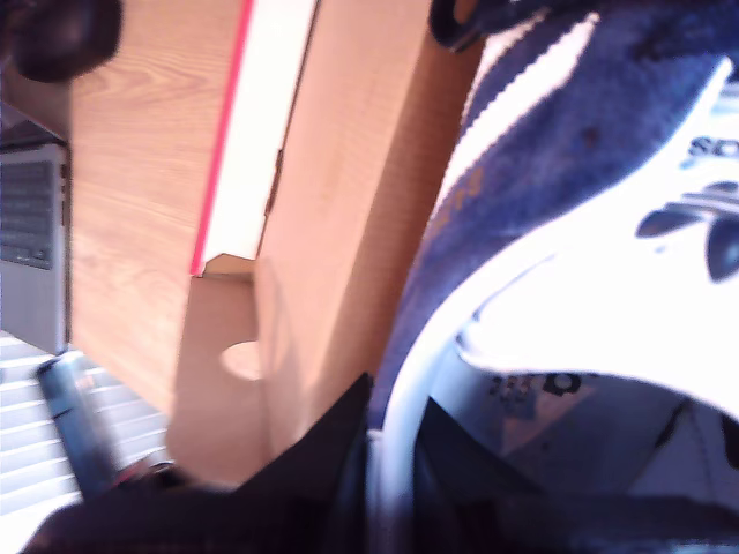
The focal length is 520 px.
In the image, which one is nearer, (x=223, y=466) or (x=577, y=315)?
(x=577, y=315)

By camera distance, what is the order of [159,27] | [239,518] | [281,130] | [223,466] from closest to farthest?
[239,518] < [223,466] < [281,130] < [159,27]

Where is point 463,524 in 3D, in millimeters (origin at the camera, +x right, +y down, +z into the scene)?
(11, 33, 69)

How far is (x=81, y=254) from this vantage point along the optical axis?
563mm

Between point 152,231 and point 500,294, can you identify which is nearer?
point 500,294

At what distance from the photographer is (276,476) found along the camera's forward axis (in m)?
0.08

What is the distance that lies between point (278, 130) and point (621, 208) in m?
0.30

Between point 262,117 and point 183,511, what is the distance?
0.31 metres

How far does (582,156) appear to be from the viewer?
6.6 centimetres

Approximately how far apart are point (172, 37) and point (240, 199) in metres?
0.20

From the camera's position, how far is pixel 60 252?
0.57 metres

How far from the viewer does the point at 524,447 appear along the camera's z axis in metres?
0.13

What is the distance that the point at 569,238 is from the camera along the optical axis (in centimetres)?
6.7

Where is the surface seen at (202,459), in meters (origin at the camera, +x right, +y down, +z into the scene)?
(-0.071, 0.075, 0.215)

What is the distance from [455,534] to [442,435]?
2.4 cm

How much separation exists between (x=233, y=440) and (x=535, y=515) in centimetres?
19.1

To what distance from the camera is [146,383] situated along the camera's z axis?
48.0 centimetres

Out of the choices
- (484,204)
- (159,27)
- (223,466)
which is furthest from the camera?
(159,27)

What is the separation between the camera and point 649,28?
6.5cm

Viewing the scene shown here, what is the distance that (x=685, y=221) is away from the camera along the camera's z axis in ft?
0.21

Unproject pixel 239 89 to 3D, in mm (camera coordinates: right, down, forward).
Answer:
(-84, -116, 325)
